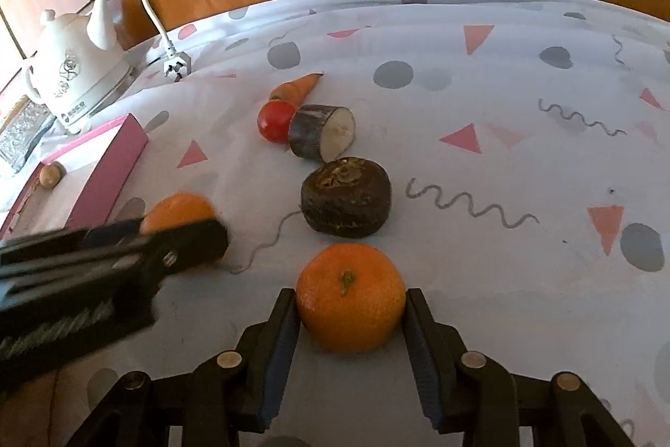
From the viewpoint of this photo, the red fruit is 19.5 centimetres away.
A gripper closing on the small orange at (349, 290) needs an opening of about 3.6 centimetres.
